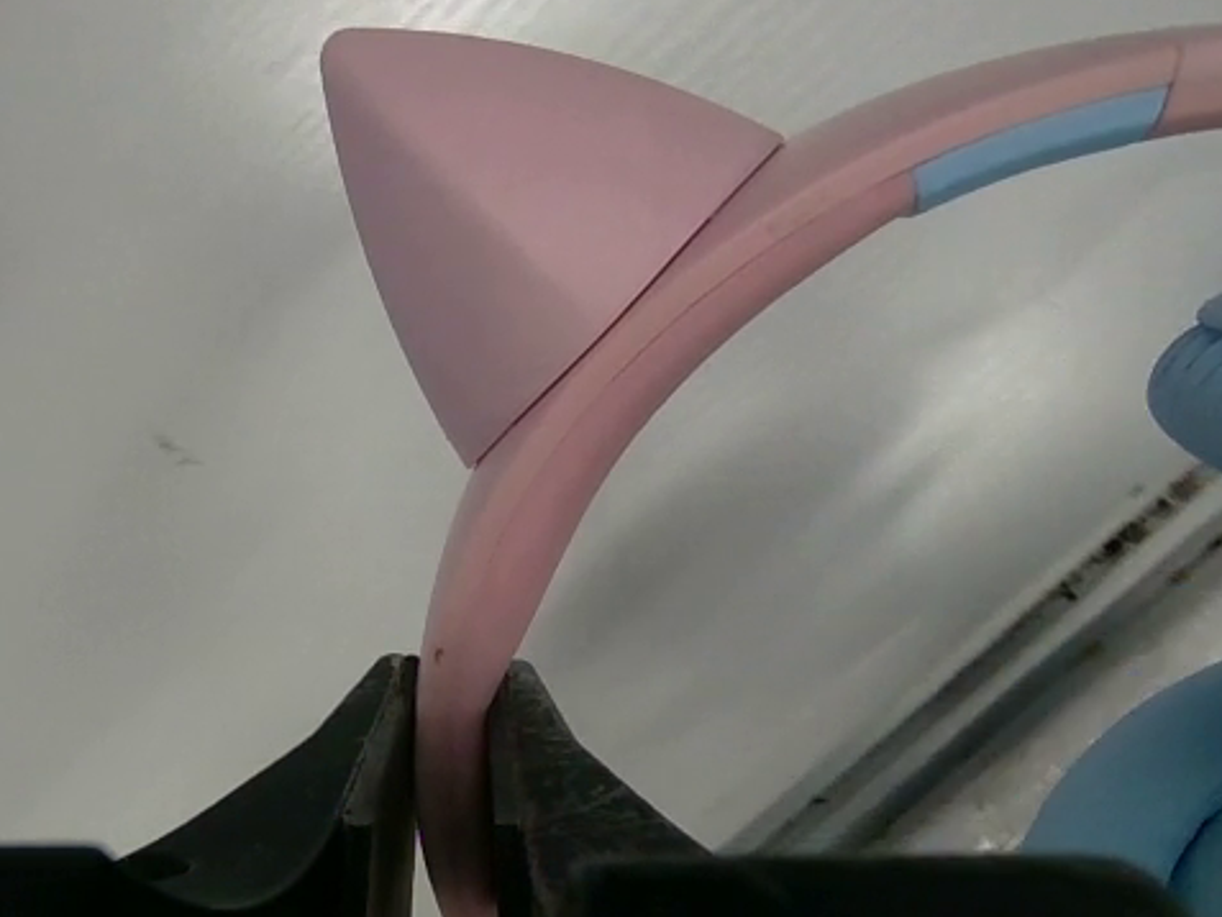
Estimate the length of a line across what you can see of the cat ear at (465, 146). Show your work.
Physical size ≈ 4.6 cm
Edge pixels: (348, 31), (627, 306)
Size in the image = sqrt((627 - 348)^2 + (306 - 31)^2) = 392 px
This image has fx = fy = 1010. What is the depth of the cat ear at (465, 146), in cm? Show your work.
Depth = focal length * physical size / size in the image = 1010 * 4.6 / 392 = 11.9 cm
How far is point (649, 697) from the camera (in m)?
0.279
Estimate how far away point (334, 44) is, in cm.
11.5
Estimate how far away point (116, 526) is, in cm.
27.1
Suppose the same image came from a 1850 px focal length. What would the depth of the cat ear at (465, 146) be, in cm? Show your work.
Depth = focal length * physical size / size in the image = 1850 * 4.6 / 392 = 21.7 cm
